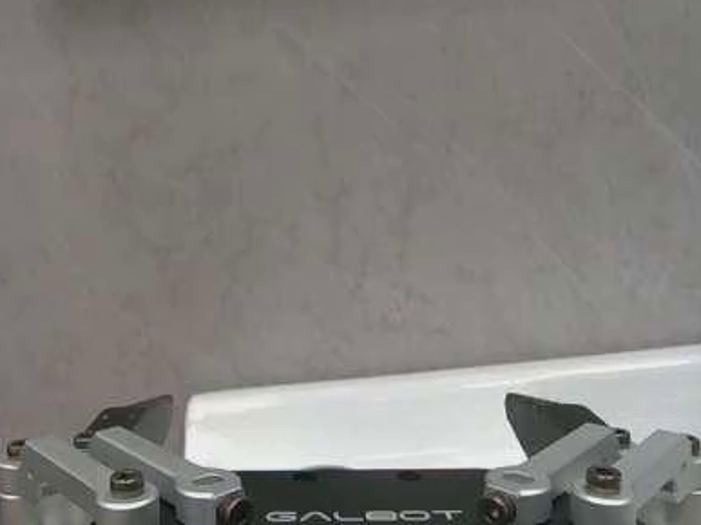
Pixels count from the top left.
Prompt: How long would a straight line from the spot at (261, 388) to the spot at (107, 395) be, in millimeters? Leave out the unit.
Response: 104

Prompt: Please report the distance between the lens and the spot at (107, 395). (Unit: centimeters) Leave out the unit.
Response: 47.0

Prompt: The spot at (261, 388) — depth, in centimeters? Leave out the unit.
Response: 46.8

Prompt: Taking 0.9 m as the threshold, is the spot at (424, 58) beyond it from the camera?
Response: no

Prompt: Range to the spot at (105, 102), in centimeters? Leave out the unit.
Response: 43.2

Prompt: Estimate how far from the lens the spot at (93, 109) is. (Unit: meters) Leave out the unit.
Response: 0.432

